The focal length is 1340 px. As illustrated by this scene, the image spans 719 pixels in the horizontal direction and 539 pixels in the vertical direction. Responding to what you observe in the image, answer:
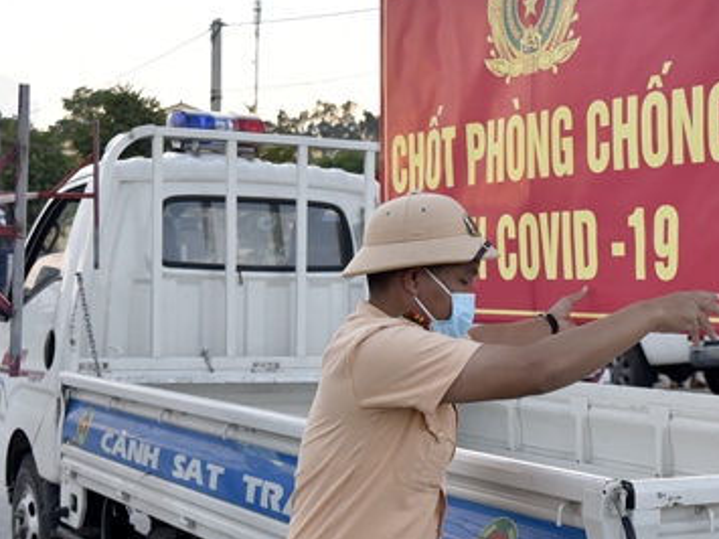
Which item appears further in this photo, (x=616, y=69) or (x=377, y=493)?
(x=616, y=69)

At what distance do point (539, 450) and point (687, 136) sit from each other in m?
2.09

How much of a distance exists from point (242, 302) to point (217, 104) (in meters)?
21.2

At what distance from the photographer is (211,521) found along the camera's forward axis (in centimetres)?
443

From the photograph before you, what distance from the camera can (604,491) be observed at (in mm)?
2724

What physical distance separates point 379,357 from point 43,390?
383cm

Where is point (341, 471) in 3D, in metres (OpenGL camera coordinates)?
(-0.04, -0.43, -2.88)

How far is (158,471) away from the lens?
4884 millimetres

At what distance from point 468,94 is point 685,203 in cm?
106

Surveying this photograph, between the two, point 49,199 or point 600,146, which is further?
point 49,199

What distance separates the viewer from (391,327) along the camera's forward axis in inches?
110

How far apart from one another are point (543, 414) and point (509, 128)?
1561 mm

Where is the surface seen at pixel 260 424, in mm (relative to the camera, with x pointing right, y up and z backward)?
(-303, -474, -4081)

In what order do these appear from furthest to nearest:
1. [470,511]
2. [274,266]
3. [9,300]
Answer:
[274,266], [9,300], [470,511]

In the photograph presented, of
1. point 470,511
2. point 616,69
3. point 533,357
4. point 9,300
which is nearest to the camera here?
point 533,357

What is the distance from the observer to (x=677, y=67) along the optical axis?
4.14 m

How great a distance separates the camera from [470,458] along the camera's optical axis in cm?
325

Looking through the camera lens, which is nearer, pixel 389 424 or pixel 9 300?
pixel 389 424

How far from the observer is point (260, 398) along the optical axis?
664 cm

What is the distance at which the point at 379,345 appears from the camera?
9.08 ft

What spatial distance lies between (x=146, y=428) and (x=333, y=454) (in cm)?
228

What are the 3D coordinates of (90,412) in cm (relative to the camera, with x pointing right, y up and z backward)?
(-115, -61, -565)

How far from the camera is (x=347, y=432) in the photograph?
288 centimetres
